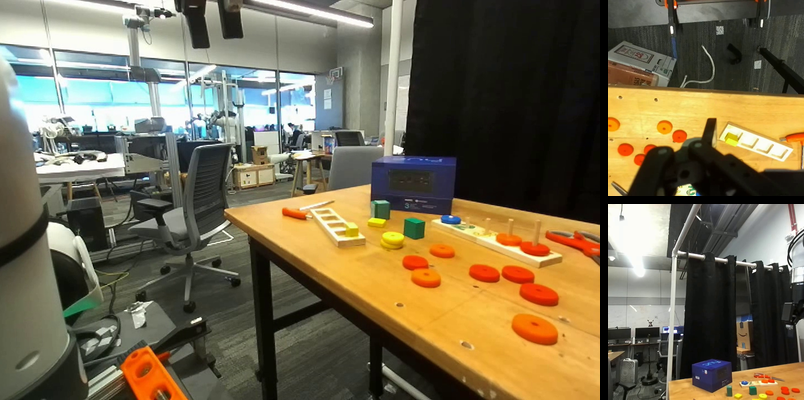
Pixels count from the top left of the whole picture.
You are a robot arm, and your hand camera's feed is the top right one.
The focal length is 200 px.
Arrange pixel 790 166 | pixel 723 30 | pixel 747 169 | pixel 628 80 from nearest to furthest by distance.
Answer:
pixel 747 169
pixel 790 166
pixel 628 80
pixel 723 30

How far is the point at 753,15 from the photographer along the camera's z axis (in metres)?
0.533

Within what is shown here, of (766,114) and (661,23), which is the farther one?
(661,23)

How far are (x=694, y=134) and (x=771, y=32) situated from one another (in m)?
1.001

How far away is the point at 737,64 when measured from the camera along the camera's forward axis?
53.74 inches

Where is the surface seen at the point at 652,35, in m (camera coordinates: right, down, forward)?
(-0.329, -0.388, 1.306)

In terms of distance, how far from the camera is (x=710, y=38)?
1.294 m

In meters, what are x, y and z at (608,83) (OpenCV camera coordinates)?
(-0.473, -0.072, 1.066)

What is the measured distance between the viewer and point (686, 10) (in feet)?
1.767

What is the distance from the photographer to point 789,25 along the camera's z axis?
1.241 meters

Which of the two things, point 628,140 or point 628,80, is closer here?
point 628,140

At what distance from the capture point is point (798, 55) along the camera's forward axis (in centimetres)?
132.5

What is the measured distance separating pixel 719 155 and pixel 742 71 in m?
1.333

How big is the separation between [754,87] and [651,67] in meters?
0.729

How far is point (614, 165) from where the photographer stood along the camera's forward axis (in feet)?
1.969

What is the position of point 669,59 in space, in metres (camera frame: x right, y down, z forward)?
(-0.224, -0.243, 1.303)

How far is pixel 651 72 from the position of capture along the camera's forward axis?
1080 mm

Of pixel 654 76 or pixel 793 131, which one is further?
pixel 654 76

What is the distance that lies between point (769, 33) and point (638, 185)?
1340mm

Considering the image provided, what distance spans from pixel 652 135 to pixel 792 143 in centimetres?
39.2

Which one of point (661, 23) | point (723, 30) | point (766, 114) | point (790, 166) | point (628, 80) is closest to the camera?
point (766, 114)

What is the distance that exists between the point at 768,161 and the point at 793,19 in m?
1.013

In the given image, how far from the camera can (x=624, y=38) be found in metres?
1.325
